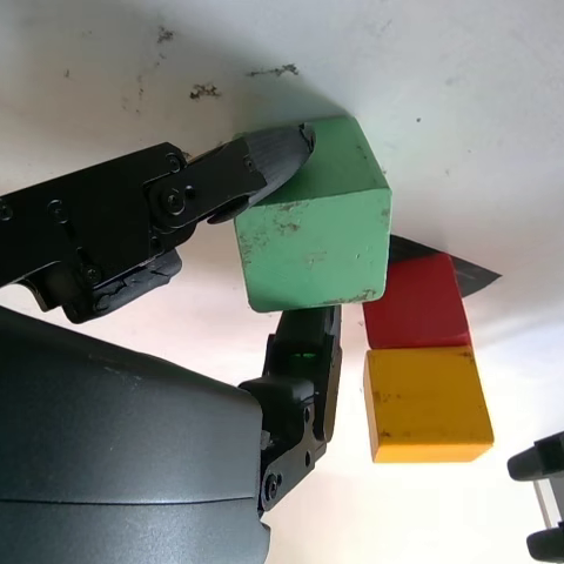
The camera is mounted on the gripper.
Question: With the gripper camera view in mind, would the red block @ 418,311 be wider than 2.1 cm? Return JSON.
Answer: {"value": true}

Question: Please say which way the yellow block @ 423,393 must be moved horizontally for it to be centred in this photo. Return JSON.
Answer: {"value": "left"}

